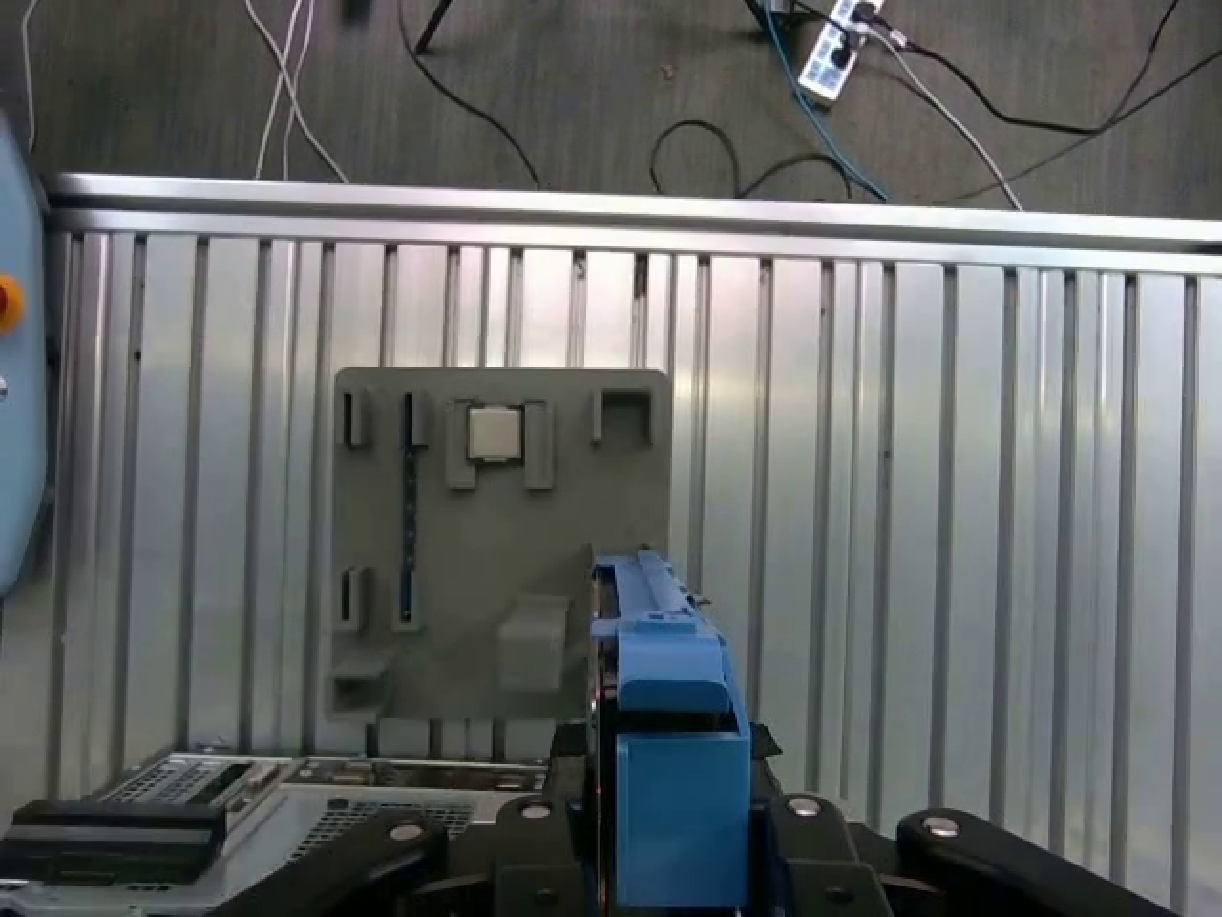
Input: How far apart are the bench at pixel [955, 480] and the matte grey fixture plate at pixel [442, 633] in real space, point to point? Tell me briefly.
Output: Roughly 34.0 cm in a straight line.
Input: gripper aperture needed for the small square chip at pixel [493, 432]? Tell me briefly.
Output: Around 3.2 cm across.
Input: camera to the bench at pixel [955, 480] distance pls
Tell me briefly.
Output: 48.6 cm.
